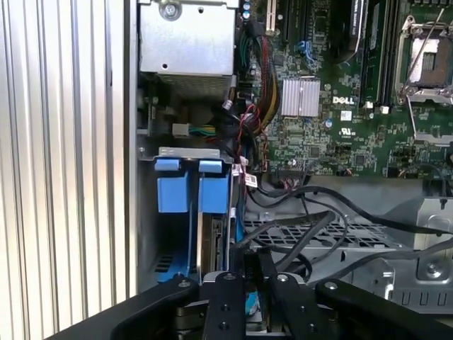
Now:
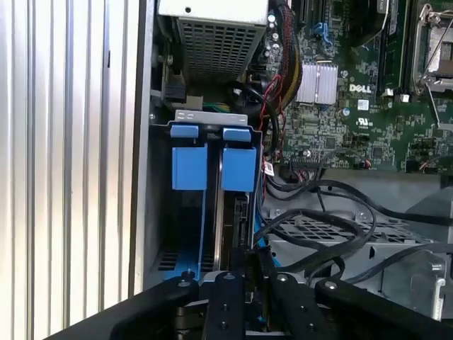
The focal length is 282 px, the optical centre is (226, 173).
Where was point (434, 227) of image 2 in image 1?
[403, 232]
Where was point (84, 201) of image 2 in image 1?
[94, 207]
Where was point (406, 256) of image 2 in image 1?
[368, 262]
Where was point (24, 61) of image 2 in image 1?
[37, 85]
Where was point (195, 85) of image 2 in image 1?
[188, 104]
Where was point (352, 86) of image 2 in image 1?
[335, 98]
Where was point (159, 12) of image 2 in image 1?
[141, 70]
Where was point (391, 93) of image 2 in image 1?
[371, 106]
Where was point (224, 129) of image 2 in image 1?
[200, 162]
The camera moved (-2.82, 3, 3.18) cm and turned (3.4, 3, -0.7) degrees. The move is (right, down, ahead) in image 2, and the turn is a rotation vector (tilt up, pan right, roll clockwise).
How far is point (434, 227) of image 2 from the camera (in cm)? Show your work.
Same point in image 1: (403, 232)
Lens distortion: small
Without the rotation = (403, 232) rotated by (-3.4, -3, 0.7) degrees = (385, 250)
Shift in x = 385 - 434 = -49 px
Pixels from centre = 385 - 226 = 159 px
Depth = (focal length · move right - pixels from centre · move ahead) / shift = (282 · (-2.82) - 159 · 3.18) / (-49) = (-795.24 - 505.62) / (-49) = -1300.86 / (-49) = 26.5 cm
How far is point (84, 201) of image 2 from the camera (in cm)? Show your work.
Same point in image 1: (94, 207)
Lens distortion: small
Without the rotation = (94, 207) rotated by (-3.4, -3, 0.7) degrees = (74, 223)
Shift in y = 223 - 201 = 22 px
Pixels from centre = 223 - 173 = 50 px
Depth = (focal length · move down - pixels from centre · move ahead) / shift = (282 · 3 - 50 · 3.18) / 22 = (846 - 159) / 22 = 687 / 22 = 31.2 cm
